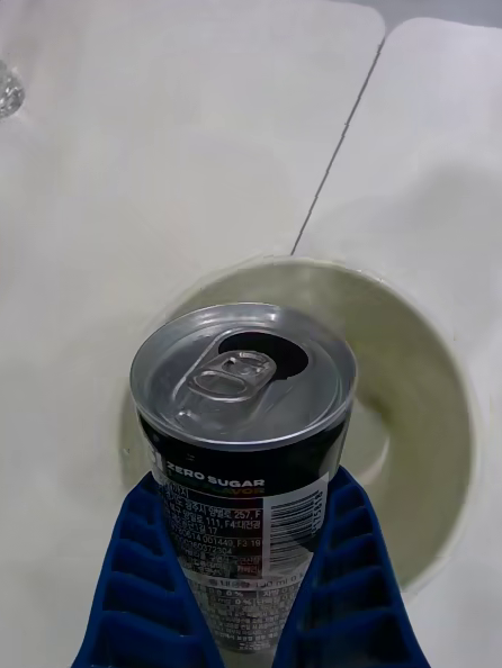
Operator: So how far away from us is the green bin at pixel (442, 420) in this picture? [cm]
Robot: 26.6 centimeters
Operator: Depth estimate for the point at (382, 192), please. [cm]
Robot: 50.8 centimeters
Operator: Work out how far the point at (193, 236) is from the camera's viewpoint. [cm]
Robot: 54.4 centimeters
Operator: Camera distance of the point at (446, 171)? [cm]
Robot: 49.8 centimeters
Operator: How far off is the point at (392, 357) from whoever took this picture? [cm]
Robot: 30.5 centimeters
